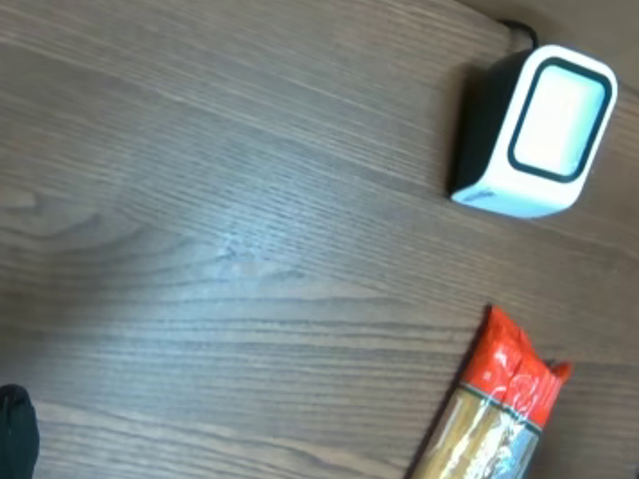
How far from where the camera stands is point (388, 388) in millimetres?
460

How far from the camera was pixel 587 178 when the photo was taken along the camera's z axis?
0.534m

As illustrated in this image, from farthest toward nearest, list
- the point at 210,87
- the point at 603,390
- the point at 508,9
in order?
1. the point at 603,390
2. the point at 508,9
3. the point at 210,87

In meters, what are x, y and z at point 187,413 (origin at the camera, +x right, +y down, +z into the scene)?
(-0.090, 0.119, 0.407)

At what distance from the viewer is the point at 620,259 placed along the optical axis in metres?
0.547

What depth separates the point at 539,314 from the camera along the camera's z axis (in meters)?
0.513

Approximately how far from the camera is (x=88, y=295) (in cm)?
38.4

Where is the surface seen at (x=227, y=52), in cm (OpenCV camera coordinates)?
(-6.7, -13.5, 41.6)

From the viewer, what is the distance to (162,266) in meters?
0.401

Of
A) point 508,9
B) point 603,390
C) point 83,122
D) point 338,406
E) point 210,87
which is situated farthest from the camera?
point 603,390

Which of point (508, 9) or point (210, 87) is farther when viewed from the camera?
point (508, 9)

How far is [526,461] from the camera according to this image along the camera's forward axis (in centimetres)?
50.6

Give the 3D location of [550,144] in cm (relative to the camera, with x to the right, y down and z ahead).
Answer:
(17.1, -7.1, 42.6)

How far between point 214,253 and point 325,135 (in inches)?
4.82

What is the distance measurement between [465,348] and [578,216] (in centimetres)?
16.8

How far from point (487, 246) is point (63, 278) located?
329 mm

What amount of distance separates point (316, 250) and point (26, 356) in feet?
0.673

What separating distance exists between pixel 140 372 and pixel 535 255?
34.0 cm

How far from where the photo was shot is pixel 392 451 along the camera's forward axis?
0.461 meters

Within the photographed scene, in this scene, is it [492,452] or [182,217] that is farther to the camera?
[492,452]

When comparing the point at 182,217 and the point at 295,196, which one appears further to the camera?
the point at 295,196

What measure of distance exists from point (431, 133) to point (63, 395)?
0.331 metres

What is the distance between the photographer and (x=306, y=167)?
437 mm
